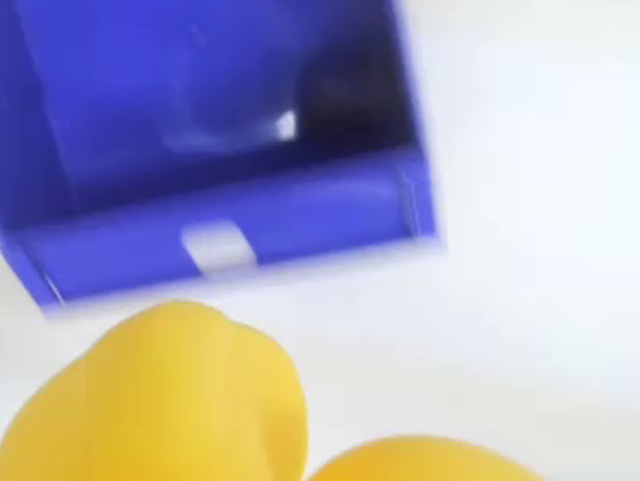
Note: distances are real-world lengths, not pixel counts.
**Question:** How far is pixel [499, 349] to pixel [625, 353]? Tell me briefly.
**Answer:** Somewhere around 3.6 cm.

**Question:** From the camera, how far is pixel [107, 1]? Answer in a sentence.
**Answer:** It's 24.9 cm away.

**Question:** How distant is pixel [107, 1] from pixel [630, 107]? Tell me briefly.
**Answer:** Roughly 15.8 cm in a straight line.

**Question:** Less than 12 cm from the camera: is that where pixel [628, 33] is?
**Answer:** No.

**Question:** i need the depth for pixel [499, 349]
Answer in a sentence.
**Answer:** Its depth is about 26.3 cm.

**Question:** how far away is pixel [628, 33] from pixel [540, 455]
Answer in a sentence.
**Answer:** I'd say 12.7 cm.

